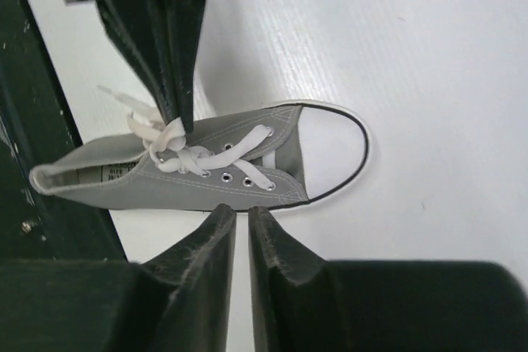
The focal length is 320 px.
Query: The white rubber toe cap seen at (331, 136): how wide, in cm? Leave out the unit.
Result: 4.7
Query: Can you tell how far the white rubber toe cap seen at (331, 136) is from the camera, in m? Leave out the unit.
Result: 0.231
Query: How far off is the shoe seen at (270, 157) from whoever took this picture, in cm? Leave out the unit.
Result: 23.7
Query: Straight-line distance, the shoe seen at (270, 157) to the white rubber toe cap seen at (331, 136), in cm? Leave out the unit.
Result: 4.7
